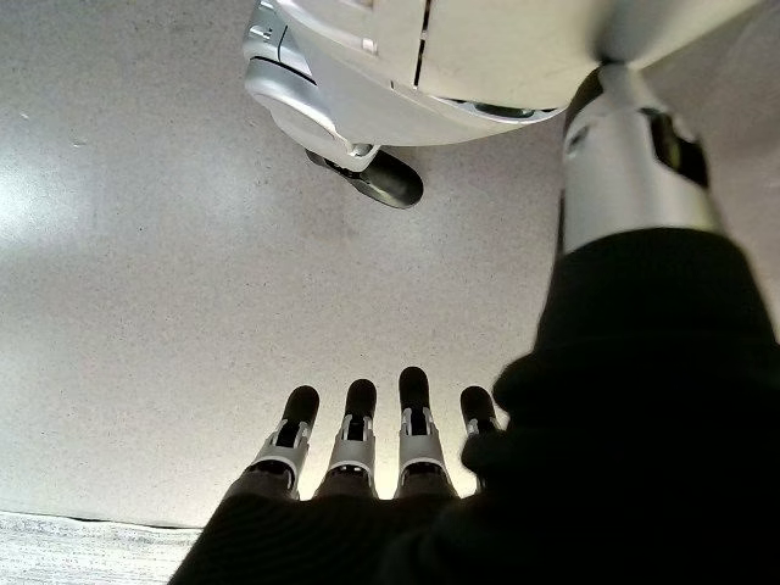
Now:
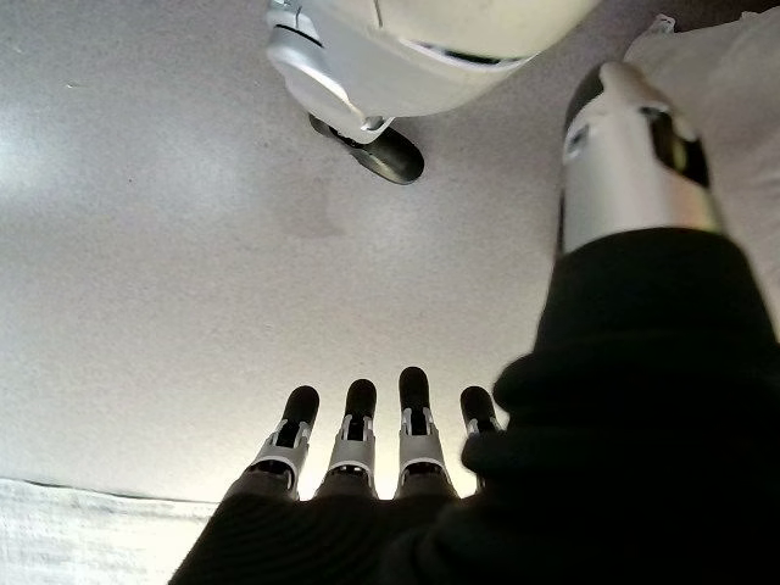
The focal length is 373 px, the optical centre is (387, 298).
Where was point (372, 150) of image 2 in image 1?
[369, 179]
